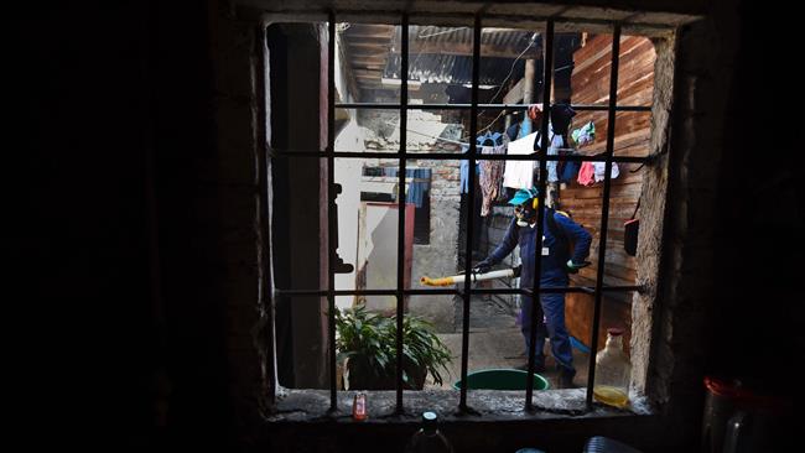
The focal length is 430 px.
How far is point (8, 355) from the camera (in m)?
1.079
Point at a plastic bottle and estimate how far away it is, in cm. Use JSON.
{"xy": [612, 371], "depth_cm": 163.5}
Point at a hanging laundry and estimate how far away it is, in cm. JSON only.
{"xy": [491, 177], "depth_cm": 451.3}
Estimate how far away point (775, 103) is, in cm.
117.3
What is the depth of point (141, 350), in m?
1.131
